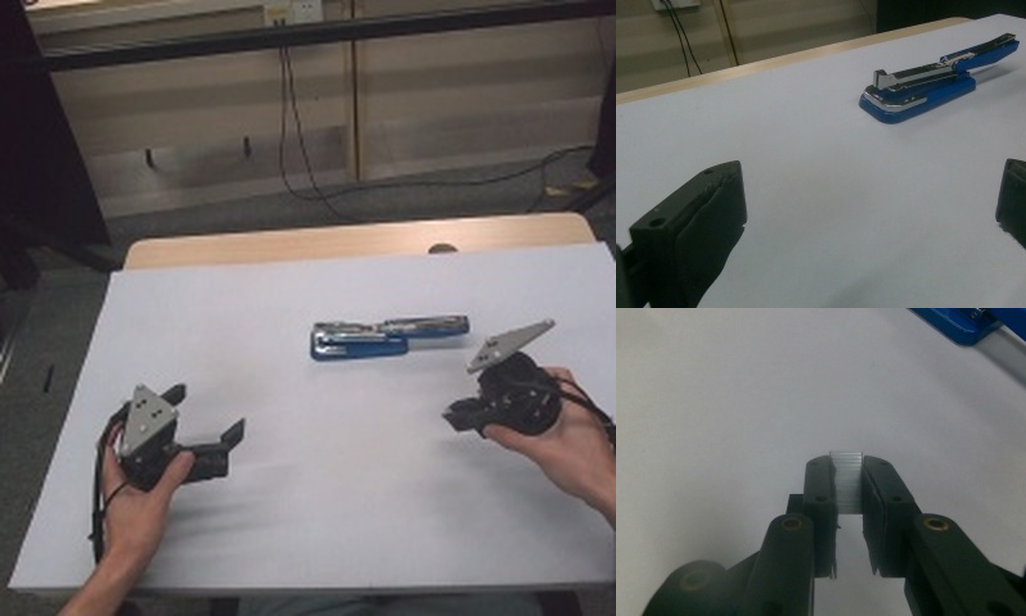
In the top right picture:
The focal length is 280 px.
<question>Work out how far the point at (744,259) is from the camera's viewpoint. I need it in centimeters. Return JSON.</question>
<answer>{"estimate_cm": 17}</answer>
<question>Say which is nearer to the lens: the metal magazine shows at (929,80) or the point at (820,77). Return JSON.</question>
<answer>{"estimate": "metal magazine shows at (929,80)"}</answer>
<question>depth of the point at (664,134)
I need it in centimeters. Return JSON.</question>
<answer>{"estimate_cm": 28}</answer>
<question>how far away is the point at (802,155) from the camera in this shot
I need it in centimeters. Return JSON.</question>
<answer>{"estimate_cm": 24}</answer>
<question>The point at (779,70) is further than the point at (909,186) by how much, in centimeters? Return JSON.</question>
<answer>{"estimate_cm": 18}</answer>
